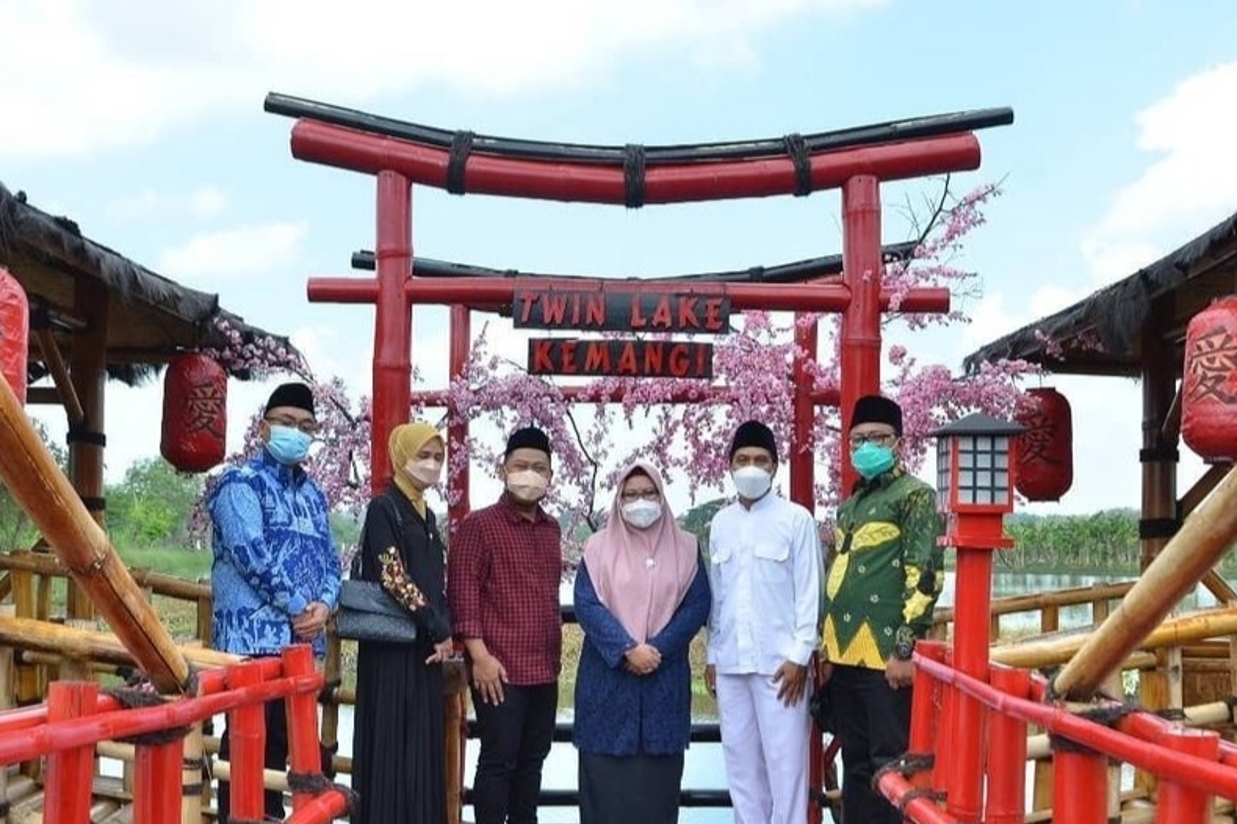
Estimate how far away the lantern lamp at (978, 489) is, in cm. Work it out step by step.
Edges: (978, 412), (978, 549)
True span: about 34.4 cm
Span in pixels = 549 - 412 = 137 px
Focal length: about 1100 px
Depth = focal length * true span / span in pixels = 1100 * 34.4 / 137 = 276.2 cm
